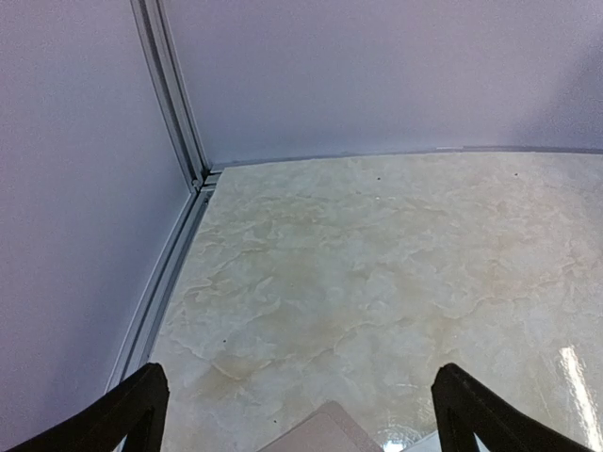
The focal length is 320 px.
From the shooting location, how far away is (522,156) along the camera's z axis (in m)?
0.377

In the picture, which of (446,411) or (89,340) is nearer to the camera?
(446,411)

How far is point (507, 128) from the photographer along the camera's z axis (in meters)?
0.402

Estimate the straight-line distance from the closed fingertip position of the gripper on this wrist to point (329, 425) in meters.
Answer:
0.113

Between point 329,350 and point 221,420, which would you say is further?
point 329,350

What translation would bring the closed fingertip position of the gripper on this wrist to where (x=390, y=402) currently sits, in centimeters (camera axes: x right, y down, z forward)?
(5.9, 6.4, 8.7)

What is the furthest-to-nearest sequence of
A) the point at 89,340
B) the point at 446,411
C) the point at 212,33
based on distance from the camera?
the point at 212,33 > the point at 89,340 > the point at 446,411

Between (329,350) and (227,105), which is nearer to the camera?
(329,350)

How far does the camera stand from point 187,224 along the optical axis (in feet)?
1.210

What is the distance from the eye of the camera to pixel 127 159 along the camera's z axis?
0.311 meters

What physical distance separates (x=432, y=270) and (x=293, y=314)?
0.406 ft

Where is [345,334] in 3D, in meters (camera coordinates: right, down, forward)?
(0.034, 0.083, 0.225)

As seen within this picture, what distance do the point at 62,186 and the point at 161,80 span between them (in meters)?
0.220

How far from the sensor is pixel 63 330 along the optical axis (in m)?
0.197

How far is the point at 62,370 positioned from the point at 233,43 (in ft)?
1.305

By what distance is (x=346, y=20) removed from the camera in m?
0.336

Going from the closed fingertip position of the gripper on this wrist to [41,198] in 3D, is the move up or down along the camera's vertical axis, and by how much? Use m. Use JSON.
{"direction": "up", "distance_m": 0.071}

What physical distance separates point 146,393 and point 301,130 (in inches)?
15.89

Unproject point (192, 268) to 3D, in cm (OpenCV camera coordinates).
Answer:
(-10.3, 4.5, 29.8)

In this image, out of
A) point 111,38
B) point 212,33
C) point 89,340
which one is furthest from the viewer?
point 212,33

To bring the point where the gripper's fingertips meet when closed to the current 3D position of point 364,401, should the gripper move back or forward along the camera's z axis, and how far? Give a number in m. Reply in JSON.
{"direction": "forward", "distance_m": 0.091}

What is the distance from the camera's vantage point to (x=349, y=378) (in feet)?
0.649

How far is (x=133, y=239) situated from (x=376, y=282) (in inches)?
9.81

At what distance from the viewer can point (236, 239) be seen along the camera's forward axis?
322mm

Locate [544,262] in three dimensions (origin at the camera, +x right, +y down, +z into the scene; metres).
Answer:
(0.229, 0.038, 0.239)

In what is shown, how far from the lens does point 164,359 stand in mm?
223

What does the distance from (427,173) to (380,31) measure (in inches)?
7.38
